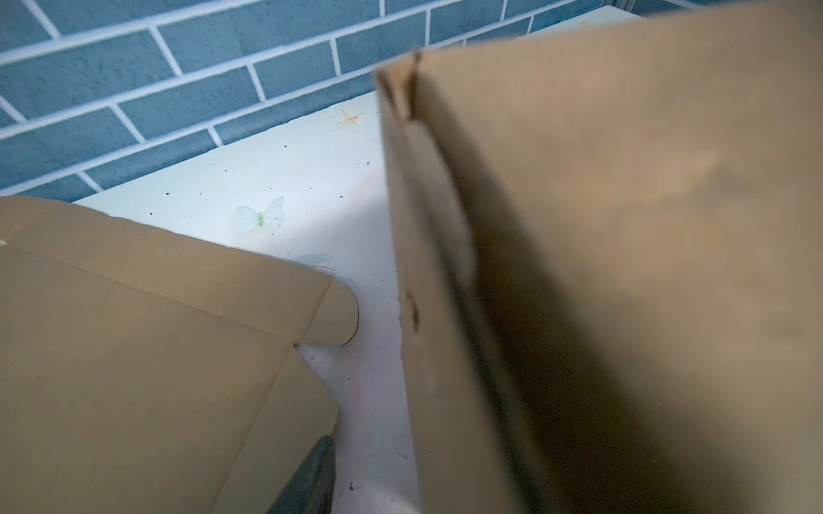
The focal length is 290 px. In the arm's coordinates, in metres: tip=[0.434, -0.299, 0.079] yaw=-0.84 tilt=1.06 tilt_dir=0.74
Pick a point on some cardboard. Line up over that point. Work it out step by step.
Cardboard: at (167, 407)
Going straight down, the gripper lands at: (400, 463)
Gap right in the image ≈ -0.136 m
Gap up in the image ≈ 0.028 m
Image right, in the arm's axes = (cos(yaw), sin(yaw)) = (cos(-0.84), sin(-0.84)) = (0.667, -0.745)
Image up, in the arm's axes = (-sin(yaw), cos(yaw)) = (0.745, 0.667)
Move = gap right × image right + gap up × image up = -0.136 × (0.667, -0.745) + 0.028 × (0.745, 0.667) = (-0.070, 0.120) m
Goal = tip + move = (0.434, -0.299) + (-0.070, 0.120) = (0.364, -0.179) m
Distance to move = √((-0.070)² + 0.120²) = 0.139 m
Lined up before the move (within 0.02 m)? 0.139 ≥ 0.02, so no
